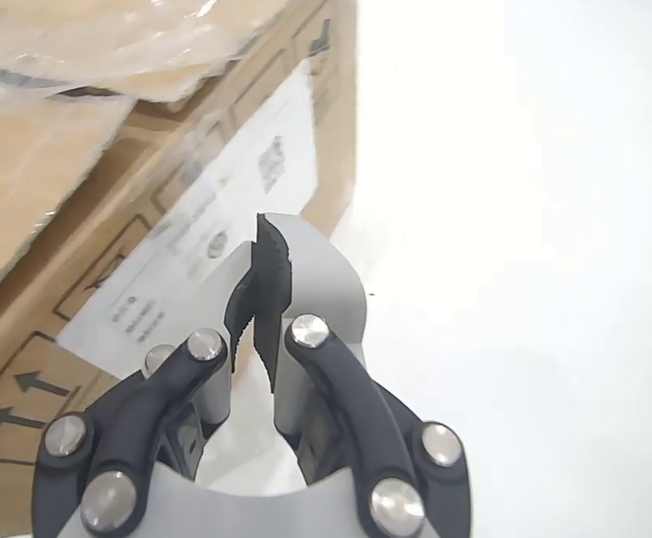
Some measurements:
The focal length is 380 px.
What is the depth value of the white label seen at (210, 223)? 13.1cm
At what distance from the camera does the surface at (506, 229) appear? 26.2cm
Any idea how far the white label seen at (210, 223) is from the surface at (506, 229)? 20.4cm
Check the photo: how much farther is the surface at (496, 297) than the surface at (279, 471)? 3.7cm
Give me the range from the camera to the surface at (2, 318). 7.5cm
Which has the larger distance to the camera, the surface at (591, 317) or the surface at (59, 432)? the surface at (591, 317)
